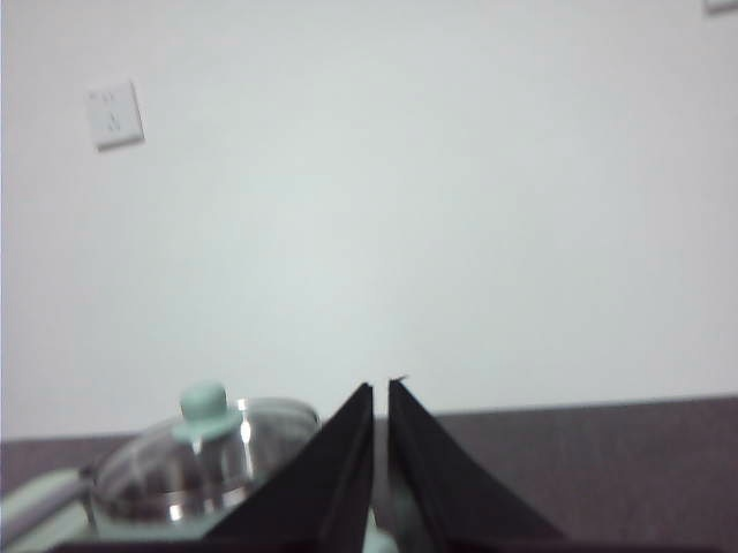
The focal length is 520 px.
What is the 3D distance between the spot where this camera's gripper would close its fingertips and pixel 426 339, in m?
0.651

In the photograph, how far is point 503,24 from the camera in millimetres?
694

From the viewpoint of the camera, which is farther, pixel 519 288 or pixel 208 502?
pixel 519 288

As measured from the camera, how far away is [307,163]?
2.517ft

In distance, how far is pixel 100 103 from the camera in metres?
0.812

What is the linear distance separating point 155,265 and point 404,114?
459mm

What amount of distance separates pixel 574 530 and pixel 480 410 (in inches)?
11.79

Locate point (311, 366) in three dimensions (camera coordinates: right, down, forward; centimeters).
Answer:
(-10.3, 14.4, 81.0)

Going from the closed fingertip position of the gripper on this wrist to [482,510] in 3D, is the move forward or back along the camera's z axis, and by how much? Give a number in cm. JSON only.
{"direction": "back", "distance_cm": 5.1}

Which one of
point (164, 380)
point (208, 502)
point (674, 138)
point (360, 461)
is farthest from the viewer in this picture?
point (164, 380)

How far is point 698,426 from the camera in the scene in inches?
23.33

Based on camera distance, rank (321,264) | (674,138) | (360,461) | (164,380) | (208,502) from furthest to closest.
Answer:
(164,380) > (321,264) > (674,138) > (208,502) > (360,461)

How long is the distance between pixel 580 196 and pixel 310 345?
0.445m

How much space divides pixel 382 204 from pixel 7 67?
0.656m

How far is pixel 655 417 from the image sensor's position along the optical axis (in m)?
0.635

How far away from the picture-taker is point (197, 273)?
82.4cm

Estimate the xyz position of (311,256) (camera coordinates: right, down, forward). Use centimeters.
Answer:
(-10.0, -2.8, 78.4)

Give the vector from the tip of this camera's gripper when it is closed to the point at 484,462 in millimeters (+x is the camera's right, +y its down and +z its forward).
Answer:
(118, 181, 461)

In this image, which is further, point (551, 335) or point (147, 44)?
point (147, 44)

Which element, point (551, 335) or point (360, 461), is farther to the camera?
point (551, 335)

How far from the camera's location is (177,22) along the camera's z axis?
781 mm

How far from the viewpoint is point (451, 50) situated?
0.711 metres

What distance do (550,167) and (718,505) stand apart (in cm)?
43.2

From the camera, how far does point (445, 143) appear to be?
72.5cm

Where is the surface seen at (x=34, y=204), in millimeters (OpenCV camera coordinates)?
(-568, -117, 862)

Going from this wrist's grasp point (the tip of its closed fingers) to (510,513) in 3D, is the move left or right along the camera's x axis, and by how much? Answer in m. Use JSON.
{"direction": "right", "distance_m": 0.017}

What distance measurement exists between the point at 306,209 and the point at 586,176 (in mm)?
394
